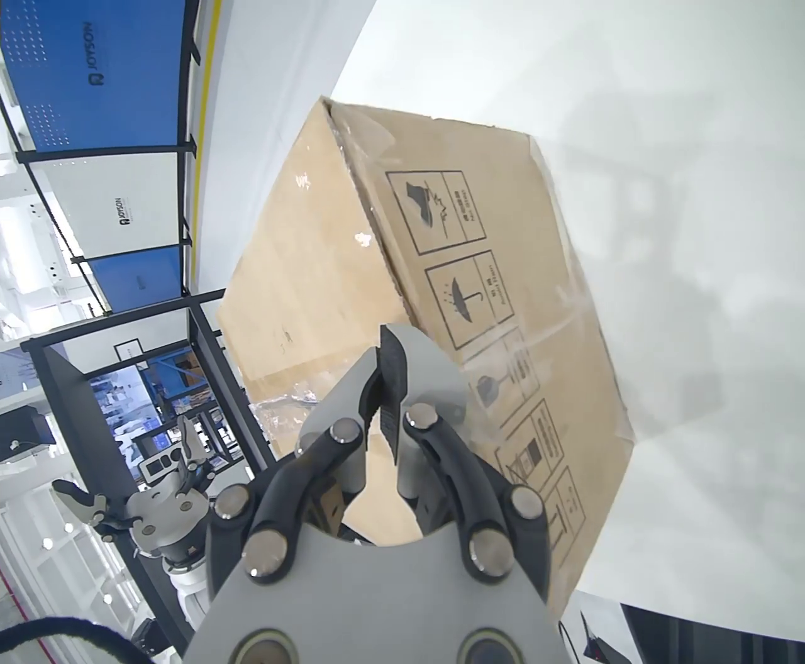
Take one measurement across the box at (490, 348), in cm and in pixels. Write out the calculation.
Physical size ≈ 29.0 cm
Edge pixels: (254, 231), (627, 417)
Apparent size = sqrt((627 - 254)^2 + (417 - 231)^2) = 417 px
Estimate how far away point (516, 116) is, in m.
0.204
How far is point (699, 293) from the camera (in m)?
0.167
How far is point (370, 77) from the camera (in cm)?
28.2
